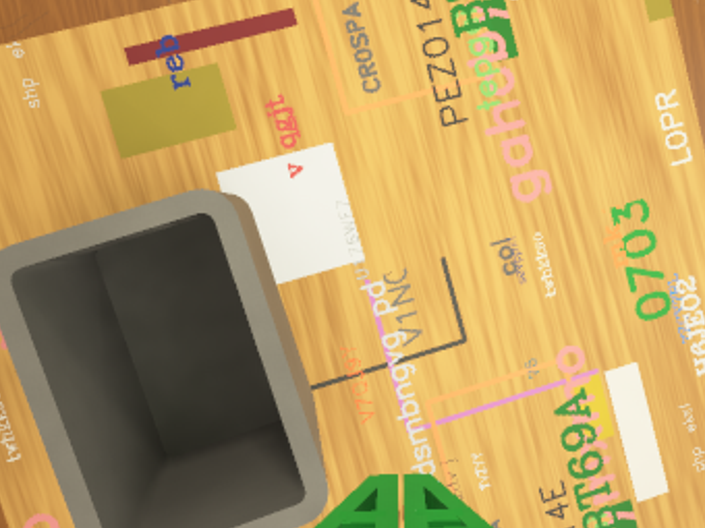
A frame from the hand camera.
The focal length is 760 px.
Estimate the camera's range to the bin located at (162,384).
0.275m
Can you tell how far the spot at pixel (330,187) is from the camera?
0.278m
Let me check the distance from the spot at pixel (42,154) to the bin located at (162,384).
0.090m
